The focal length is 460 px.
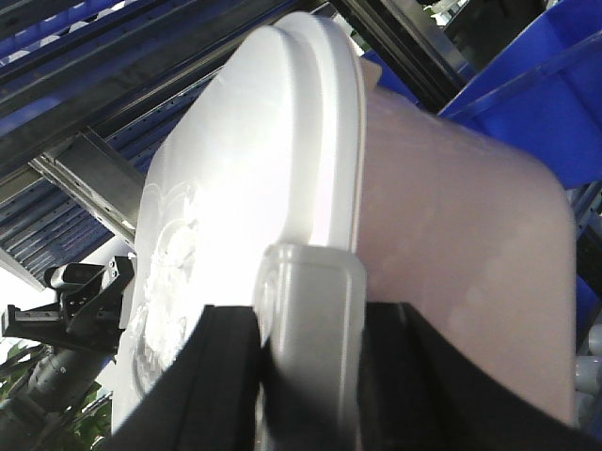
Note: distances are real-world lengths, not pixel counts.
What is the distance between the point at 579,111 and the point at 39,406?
0.630 metres

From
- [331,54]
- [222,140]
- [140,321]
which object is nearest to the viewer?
[331,54]

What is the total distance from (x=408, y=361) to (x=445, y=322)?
0.056m

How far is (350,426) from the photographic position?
0.094 m

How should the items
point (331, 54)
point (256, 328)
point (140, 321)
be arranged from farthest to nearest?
point (140, 321), point (331, 54), point (256, 328)

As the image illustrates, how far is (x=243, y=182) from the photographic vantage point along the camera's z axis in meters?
0.151

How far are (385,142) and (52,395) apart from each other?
1.444 feet

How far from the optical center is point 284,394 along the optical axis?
9.5 cm

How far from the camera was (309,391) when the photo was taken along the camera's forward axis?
0.095 m

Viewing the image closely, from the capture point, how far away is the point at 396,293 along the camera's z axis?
0.132 metres

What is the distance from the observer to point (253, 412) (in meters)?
0.083

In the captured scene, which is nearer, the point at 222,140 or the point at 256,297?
the point at 256,297

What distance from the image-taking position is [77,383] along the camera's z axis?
0.438m

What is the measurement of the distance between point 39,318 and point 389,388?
424mm

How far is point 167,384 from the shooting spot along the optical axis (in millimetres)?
78

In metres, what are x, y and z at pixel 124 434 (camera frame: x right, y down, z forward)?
(-0.025, 0.031, 0.066)

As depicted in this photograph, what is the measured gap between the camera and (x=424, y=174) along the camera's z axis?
0.476 ft

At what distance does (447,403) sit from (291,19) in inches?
4.85

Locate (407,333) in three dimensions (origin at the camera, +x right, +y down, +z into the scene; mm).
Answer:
(21, 24, 93)

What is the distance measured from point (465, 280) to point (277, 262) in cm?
6.8

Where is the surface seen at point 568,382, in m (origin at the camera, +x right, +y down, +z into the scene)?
(0.087, 0.056, 0.153)

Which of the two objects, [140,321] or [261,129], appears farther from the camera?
[140,321]

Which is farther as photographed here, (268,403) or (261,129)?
(261,129)
